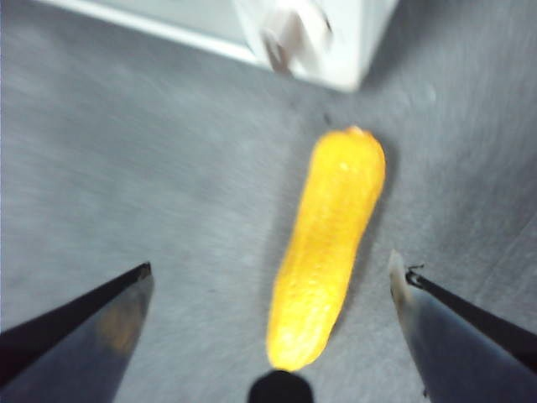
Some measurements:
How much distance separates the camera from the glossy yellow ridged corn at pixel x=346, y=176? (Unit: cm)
roughly 19.5 centimeters
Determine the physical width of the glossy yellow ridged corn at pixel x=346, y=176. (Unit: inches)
roughly 1.4 inches
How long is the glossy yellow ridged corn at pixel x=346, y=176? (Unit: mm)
roughly 131 millimeters
